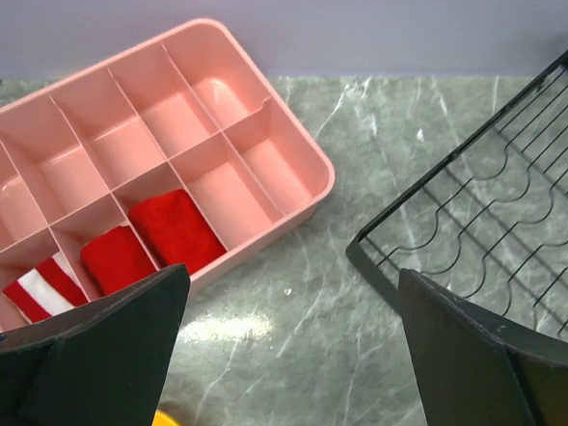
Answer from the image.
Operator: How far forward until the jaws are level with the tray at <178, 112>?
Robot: 309 millimeters.
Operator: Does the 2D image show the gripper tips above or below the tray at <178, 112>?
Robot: Below.
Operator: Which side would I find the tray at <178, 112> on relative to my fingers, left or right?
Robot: Left.
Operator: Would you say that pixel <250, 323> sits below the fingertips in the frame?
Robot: Yes.
